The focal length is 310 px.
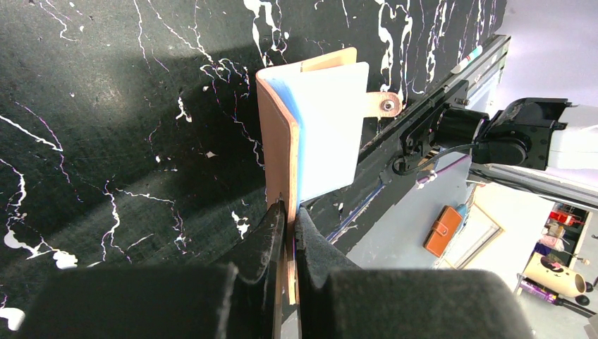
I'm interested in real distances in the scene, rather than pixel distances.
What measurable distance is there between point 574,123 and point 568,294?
9.368 ft

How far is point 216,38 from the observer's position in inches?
6.98

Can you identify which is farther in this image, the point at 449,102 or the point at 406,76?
the point at 449,102

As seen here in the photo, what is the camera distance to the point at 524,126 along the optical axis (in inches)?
14.03

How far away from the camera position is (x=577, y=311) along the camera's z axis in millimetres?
2283

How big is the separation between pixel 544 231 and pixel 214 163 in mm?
3397

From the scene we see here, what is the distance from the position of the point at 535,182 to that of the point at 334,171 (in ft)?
2.200

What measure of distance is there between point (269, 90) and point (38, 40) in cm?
9.7

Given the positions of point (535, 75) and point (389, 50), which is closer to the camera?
point (389, 50)

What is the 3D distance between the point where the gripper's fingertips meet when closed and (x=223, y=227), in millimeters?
100

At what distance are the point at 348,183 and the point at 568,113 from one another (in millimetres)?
298

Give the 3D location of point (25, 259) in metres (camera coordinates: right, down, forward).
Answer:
(-0.130, 0.042, 0.146)

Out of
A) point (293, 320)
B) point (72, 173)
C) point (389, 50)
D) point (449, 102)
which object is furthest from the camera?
point (449, 102)

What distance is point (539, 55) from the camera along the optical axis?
561 mm

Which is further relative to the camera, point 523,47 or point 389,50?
point 523,47

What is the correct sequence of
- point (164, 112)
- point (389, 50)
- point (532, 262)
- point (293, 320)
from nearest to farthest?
1. point (164, 112)
2. point (389, 50)
3. point (293, 320)
4. point (532, 262)

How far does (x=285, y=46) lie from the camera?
0.215 metres

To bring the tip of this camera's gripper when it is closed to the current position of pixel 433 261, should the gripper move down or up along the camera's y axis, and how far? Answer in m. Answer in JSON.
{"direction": "down", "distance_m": 0.208}

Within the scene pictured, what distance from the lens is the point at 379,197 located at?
411 millimetres

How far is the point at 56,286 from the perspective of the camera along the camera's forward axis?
3.2cm

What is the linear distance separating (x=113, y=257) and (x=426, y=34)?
14.96 inches

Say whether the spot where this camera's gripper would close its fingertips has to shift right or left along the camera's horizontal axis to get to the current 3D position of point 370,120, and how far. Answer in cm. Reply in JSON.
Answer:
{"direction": "right", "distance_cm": 8.6}

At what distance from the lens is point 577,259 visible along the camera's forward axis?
2.463 m

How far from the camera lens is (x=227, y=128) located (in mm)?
204

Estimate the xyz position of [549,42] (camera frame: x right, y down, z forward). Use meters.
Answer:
(0.461, -0.233, 0.541)

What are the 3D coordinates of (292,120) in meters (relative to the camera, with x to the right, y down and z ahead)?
(0.000, -0.019, 0.114)

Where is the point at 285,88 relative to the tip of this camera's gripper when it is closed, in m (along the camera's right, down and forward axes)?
(-0.002, -0.064, 0.021)
